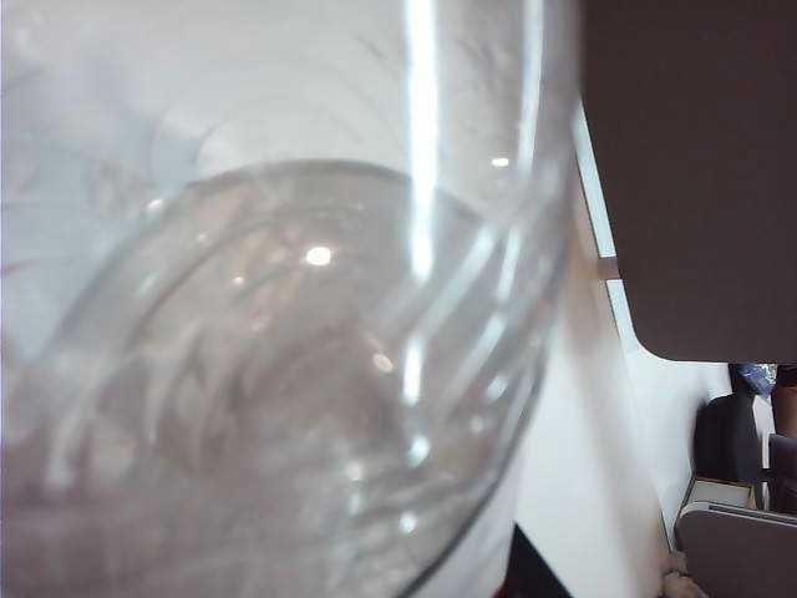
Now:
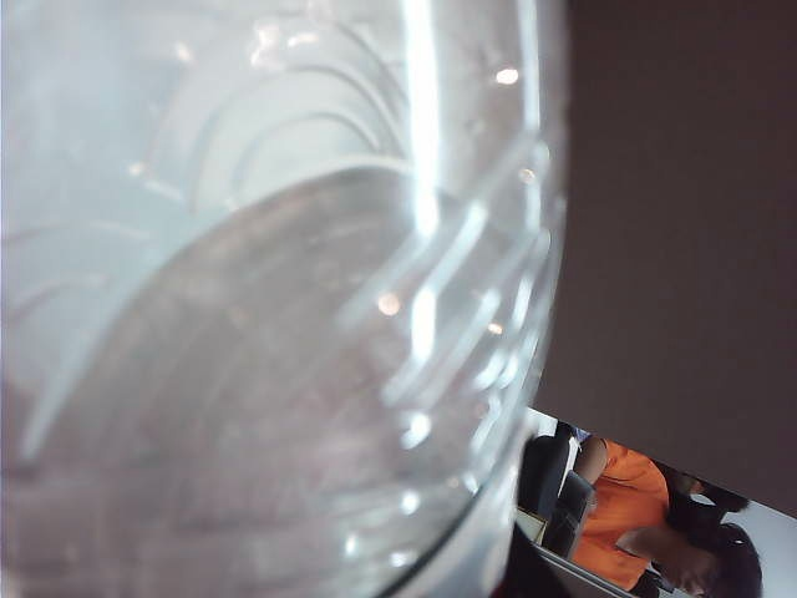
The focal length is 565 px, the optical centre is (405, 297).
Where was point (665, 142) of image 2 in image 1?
[686, 38]
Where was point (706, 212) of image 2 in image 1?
[759, 85]
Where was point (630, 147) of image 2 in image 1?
[655, 59]
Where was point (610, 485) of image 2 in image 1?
out of view
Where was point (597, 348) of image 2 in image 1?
[712, 269]
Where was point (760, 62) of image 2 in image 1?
out of view
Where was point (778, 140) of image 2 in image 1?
out of view
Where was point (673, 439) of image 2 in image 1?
out of view
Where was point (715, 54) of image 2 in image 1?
out of view
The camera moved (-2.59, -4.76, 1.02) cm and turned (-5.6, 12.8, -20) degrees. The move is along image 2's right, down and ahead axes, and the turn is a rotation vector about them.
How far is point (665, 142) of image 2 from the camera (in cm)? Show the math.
In image 1: (686, 38)
Lens distortion: small
Without the rotation = (686, 38) rotated by (5.6, -12.8, 20) degrees = (626, 85)
Disparity in y = 85 - 142 = -57 px
Pixels from centre = 85 - 297 = -212 px
Depth = (focal length · move down - pixels from centre · move ahead) / disparity = (565 · (-4.76) - (-212) · 1.02) / (-57) = (-2689.4 - (-216.24)) / (-57) = -2473.16 / (-57) = 43.4 cm
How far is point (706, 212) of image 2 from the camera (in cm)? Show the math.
In image 1: (759, 85)
Lens distortion: small
Without the rotation = (759, 85) rotated by (5.6, -12.8, 20) degrees = (665, 153)
Disparity in y = 153 - 212 = -59 px
Pixels from centre = 153 - 297 = -144 px
Depth = (focal length · move down - pixels from centre · move ahead) / disparity = (565 · (-4.76) - (-144) · 1.02) / (-59) = (-2689.4 - (-146.88)) / (-59) = -2542.52 / (-59) = 43.1 cm
